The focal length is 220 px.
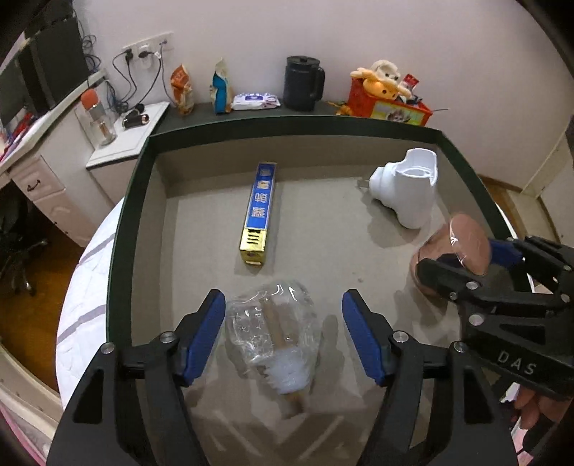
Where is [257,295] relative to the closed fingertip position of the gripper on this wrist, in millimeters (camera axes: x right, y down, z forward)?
(-15, 2, 2)

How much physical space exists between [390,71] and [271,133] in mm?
763

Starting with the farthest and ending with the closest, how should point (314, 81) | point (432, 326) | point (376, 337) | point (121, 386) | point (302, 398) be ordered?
point (314, 81), point (432, 326), point (302, 398), point (376, 337), point (121, 386)

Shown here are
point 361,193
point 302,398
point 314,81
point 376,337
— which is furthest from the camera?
point 314,81

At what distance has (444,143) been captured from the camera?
0.550 feet

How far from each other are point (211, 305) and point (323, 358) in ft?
0.246

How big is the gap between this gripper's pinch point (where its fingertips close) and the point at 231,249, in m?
0.048

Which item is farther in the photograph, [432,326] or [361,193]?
[361,193]

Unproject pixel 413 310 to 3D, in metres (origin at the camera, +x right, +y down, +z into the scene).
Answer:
(0.096, 0.055, 0.134)

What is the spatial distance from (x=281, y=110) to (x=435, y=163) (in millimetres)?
801

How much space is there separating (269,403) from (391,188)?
0.169m

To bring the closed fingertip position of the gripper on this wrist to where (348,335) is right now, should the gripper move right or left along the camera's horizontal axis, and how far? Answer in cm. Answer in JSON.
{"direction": "right", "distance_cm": 4.3}

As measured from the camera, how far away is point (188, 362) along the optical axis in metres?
0.063

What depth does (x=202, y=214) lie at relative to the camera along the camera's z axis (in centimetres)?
16.4

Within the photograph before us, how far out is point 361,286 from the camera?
143 mm

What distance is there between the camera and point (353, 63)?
2.329ft

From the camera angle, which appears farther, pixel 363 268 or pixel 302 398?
pixel 363 268

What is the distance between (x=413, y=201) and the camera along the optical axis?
0.141 metres

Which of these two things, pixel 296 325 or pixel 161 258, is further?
pixel 161 258

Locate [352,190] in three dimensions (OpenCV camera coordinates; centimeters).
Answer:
(6.3, -4.0, 18.5)

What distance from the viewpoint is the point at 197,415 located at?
0.093 metres

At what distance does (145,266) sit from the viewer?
118mm

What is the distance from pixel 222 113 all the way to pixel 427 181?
2.822 feet

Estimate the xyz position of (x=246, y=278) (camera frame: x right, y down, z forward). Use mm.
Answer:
(-23, 28, 142)

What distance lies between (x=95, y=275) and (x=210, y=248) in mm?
108

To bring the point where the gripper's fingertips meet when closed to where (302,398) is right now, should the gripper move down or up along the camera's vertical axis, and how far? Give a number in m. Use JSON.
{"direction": "down", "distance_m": 0.061}

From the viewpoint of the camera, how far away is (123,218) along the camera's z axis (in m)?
0.101
